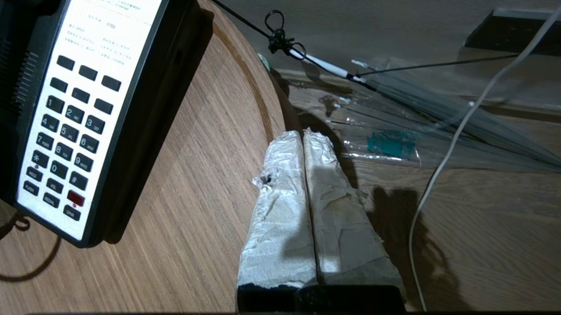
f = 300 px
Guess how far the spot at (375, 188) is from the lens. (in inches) 31.0
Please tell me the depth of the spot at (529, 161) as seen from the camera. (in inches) 26.4
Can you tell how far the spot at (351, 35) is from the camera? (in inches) 20.3
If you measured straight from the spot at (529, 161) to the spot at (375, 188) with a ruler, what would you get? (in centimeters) 33.7
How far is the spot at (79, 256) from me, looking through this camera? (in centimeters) 26.3
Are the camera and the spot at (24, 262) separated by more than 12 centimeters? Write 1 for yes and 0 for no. 1
